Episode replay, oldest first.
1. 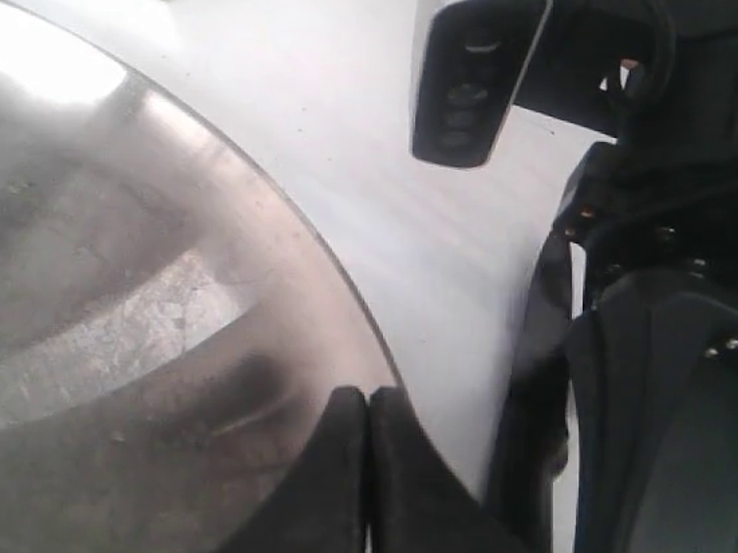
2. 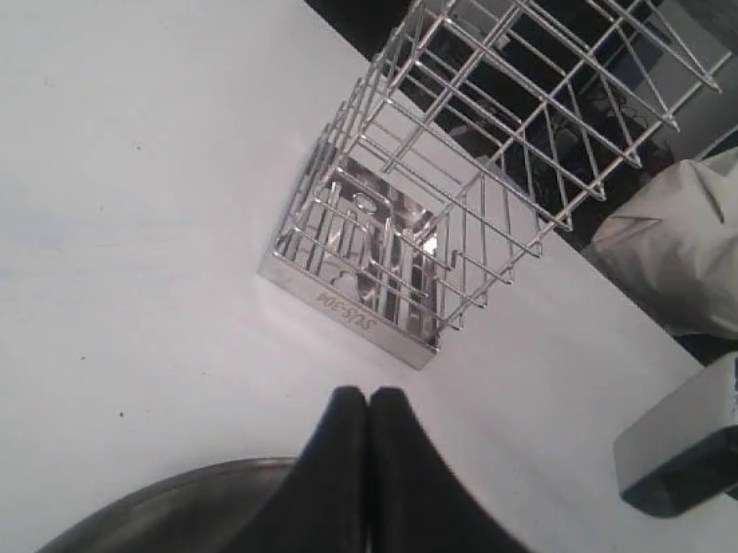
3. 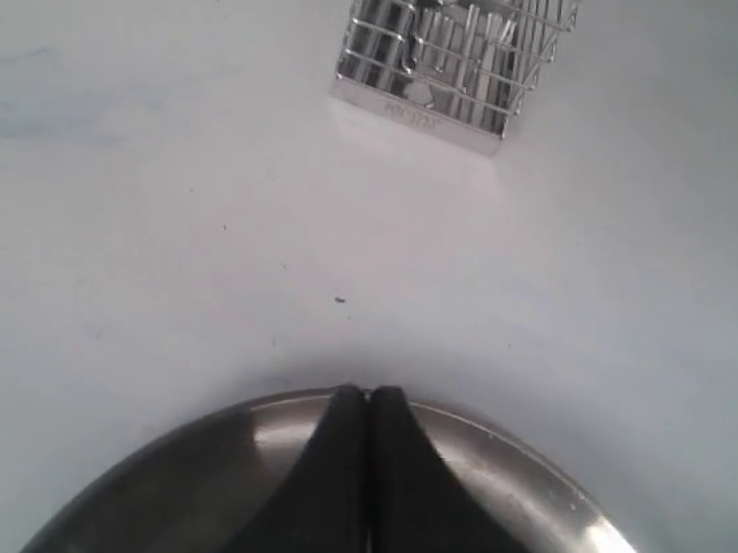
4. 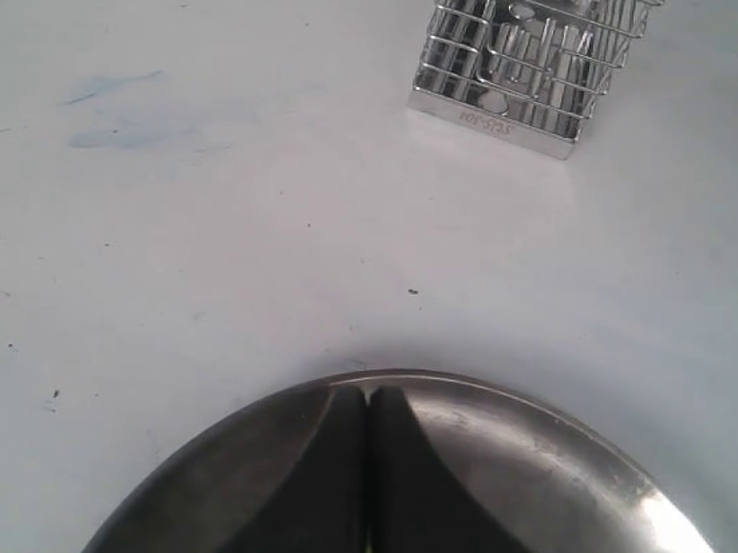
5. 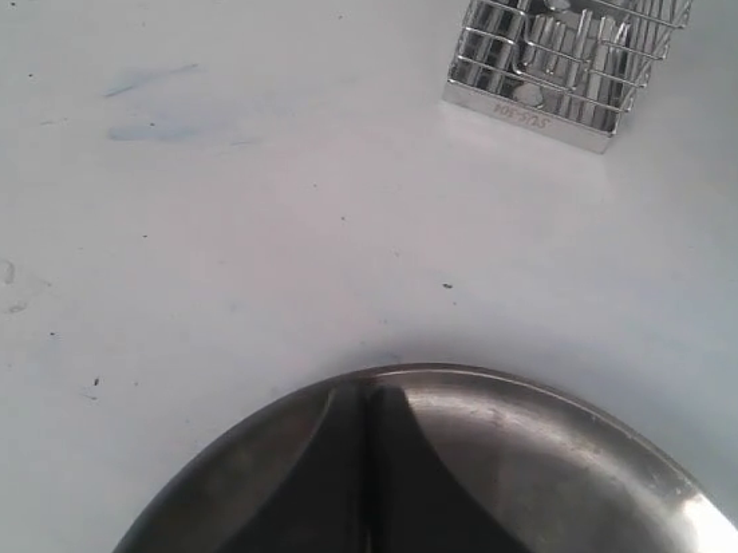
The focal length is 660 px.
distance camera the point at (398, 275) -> The point at (398, 275) sits about 308 mm away.
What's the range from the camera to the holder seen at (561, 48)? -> The camera is 418 mm from the holder seen at (561, 48).
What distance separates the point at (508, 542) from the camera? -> It's about 73 mm away.
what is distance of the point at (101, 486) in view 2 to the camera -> Approximately 194 mm.
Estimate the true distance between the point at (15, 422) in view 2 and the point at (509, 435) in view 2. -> It's about 233 mm.
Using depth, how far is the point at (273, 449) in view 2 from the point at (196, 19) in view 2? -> 356 mm or so.
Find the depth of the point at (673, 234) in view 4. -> Roughly 360 mm.
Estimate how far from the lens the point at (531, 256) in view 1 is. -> The point at (531, 256) in view 1 sits about 265 mm away.
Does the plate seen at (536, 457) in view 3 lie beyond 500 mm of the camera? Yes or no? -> No.
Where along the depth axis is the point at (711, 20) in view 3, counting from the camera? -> It's about 521 mm away.
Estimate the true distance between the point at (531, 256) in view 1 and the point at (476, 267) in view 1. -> The distance is about 37 mm.
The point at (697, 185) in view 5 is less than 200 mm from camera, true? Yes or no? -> No.
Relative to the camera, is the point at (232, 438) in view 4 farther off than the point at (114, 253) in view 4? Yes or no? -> No.
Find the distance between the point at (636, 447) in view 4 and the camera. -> About 282 mm from the camera.
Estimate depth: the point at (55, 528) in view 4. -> 229 mm or so.
